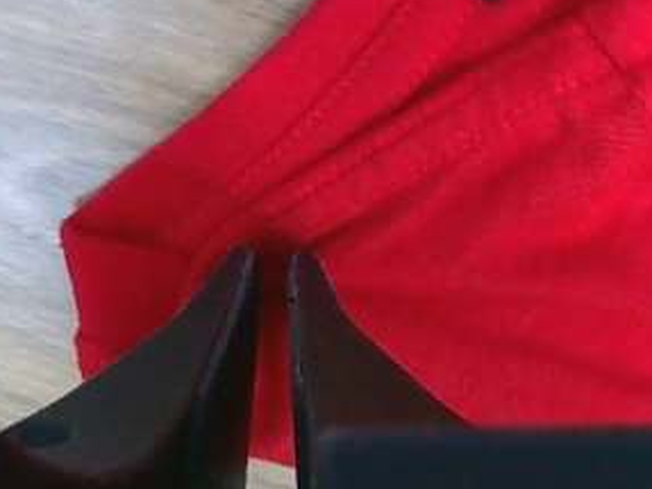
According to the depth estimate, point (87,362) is 6 in from the camera.
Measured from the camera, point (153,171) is 6 in away.
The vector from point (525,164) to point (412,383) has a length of 3 in.
